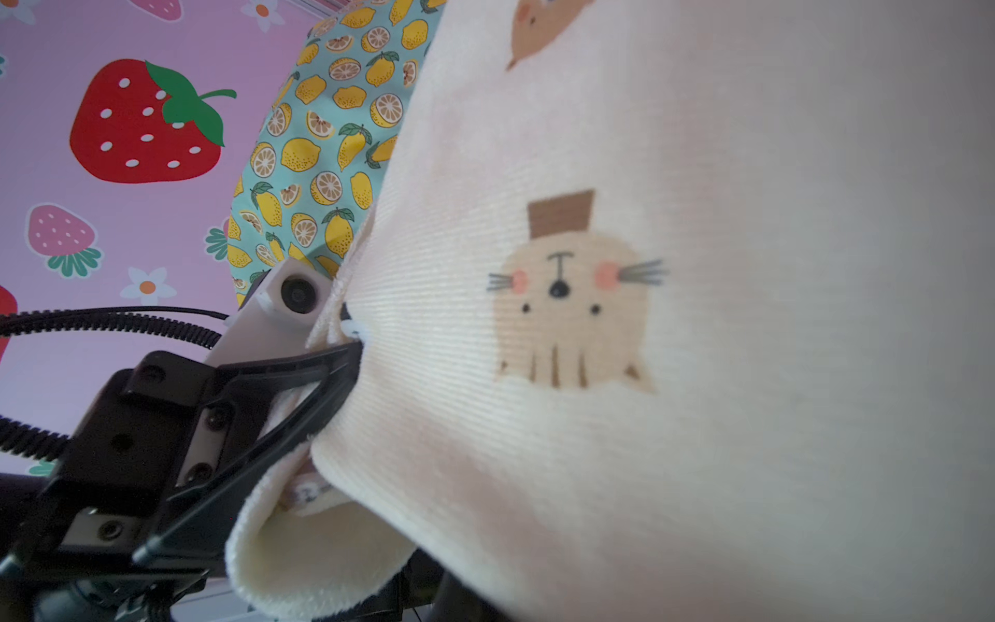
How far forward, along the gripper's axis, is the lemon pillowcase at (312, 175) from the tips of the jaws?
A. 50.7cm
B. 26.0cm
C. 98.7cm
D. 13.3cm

B.

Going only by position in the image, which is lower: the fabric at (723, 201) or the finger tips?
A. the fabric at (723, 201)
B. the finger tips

B.

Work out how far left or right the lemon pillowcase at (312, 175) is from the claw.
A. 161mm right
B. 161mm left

B.

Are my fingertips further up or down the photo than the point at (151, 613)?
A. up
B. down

A.

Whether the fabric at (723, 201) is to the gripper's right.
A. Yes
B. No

A.

